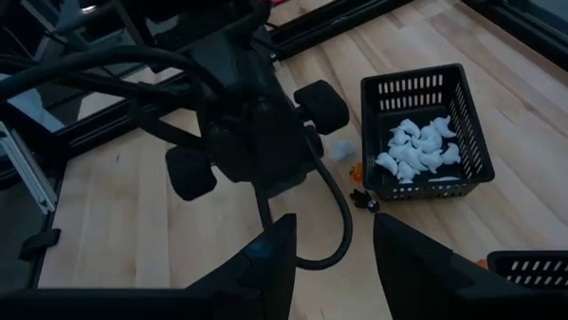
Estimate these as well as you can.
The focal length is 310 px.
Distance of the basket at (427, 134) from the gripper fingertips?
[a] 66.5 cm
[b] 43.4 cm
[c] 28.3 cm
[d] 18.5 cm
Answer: c
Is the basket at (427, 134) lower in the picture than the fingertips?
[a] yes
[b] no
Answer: b
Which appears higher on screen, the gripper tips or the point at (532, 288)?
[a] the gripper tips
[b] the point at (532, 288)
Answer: a
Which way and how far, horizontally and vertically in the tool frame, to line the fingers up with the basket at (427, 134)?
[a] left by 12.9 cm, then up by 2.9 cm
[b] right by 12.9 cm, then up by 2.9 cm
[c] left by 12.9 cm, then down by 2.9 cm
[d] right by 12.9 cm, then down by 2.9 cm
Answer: d
